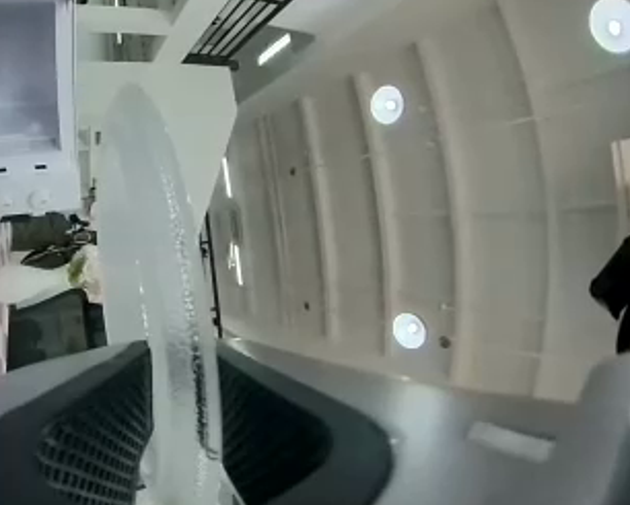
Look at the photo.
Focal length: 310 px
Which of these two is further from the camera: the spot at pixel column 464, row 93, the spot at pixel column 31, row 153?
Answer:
The spot at pixel column 464, row 93
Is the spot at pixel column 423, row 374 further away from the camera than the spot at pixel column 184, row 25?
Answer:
Yes
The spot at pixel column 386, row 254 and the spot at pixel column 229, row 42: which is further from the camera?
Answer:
The spot at pixel column 386, row 254
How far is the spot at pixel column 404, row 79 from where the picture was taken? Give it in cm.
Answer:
464 centimeters
